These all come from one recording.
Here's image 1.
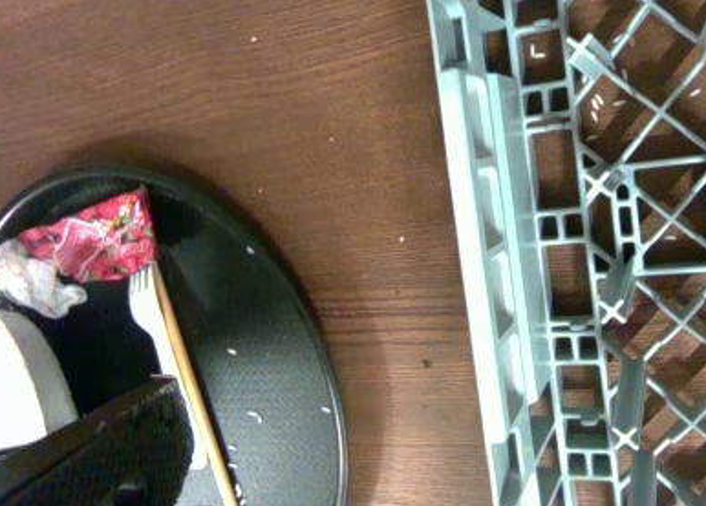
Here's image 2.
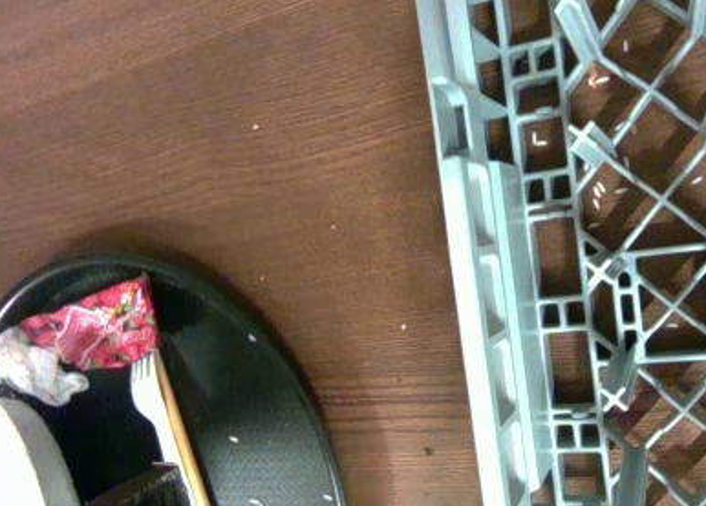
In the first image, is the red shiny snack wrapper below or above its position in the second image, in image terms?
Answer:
Above.
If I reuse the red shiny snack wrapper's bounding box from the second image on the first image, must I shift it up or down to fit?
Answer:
Up.
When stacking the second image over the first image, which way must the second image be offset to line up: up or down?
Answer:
Up.
